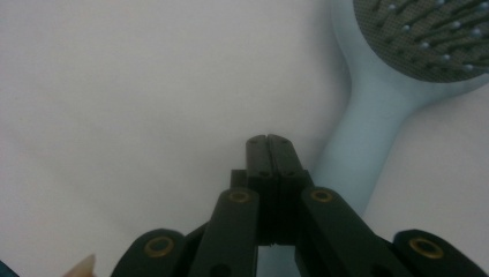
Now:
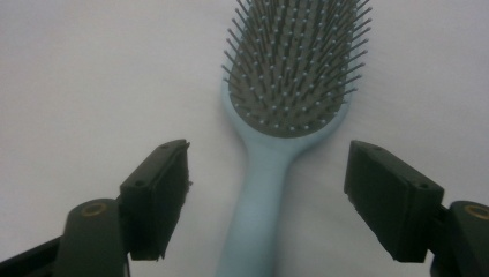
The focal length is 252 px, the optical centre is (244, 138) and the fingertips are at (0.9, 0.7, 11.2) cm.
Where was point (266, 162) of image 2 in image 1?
[383, 108]
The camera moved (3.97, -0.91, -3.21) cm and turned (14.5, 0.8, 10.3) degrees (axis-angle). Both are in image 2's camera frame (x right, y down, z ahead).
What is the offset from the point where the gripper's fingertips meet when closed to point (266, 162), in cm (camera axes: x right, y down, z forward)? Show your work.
In image 1: (383, 108)
Lens distortion: small
Without the rotation = (383, 108) rotated by (-14.5, -0.8, -10.3) degrees = (375, 148)
Parallax in x = 375 - 266 = 109 px
Pixels from centre = 375 - 244 = 131 px
Depth = (focal length · move right - pixels from centre · move ahead) / parallax = (252 · 3.97 - 131 · (-3.21)) / 109 = (1000.44 - (-420.51)) / 109 = 1420.95 / 109 = 13.0 cm
Right of the camera = (x - centre x) · depth / focal length = (266 - 244) · 13.0 / 252 = 1.1 cm
Down from the camera = (y - centre y) · depth / focal length = (162 - 138) · 13.0 / 252 = 1.2 cm
Offset = (right, down, depth) - fingertips = (1.1, 1.2, 13.0) - (0.9, 0.7, 11.2) = (0.2, 0.5, 1.8) cm
Is that point where the fingertips would close? maybe
